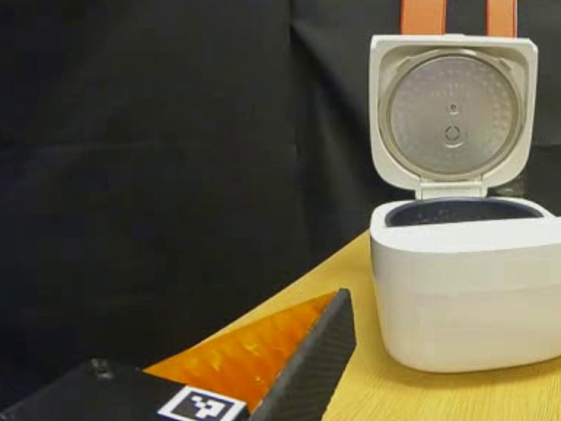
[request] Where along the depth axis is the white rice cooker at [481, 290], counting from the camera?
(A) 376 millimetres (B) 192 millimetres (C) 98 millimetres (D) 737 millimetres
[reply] A
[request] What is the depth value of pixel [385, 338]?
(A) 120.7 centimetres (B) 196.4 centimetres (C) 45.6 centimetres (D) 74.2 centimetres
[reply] C
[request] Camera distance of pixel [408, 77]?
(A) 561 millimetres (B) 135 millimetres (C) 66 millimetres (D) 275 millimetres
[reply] A
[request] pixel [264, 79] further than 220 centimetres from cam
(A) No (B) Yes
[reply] A
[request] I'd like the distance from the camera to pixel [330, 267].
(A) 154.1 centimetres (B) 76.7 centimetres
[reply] B
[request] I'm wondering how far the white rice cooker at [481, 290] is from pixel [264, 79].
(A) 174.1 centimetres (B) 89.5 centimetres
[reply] B
